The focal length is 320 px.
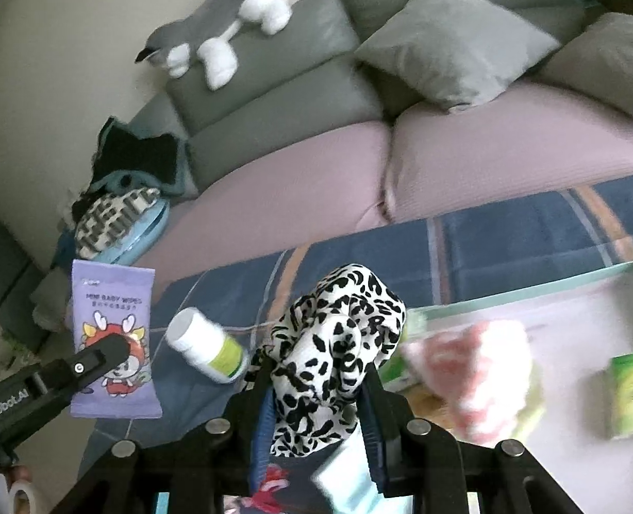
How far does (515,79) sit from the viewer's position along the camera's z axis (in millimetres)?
550

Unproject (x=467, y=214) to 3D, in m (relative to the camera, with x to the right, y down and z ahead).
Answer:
(0.195, -0.058, 0.377)

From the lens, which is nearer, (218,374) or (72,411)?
(72,411)

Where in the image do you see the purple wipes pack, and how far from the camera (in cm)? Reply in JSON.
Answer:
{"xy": [113, 326], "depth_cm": 16.8}

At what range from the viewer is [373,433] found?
8.0cm

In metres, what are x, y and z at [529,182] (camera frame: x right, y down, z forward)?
(0.303, -0.113, 0.371)

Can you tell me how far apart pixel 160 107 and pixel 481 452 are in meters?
1.504

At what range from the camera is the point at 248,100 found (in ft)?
3.308

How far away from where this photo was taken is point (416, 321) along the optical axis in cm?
26.0

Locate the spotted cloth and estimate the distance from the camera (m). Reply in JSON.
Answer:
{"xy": [339, 332], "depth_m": 0.105}

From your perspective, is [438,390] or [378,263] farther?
[378,263]

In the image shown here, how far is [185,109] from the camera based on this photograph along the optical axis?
44.23 inches

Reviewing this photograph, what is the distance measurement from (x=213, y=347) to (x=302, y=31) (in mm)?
992

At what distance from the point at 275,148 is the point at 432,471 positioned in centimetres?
103.0

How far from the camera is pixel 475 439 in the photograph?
155mm

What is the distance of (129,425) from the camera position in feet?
1.222

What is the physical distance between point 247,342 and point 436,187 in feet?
1.187

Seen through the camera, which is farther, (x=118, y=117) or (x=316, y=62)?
(x=118, y=117)

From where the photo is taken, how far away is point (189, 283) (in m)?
0.604

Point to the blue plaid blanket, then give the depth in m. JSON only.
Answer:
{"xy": [540, 235], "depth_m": 0.292}

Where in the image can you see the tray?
(583,366)
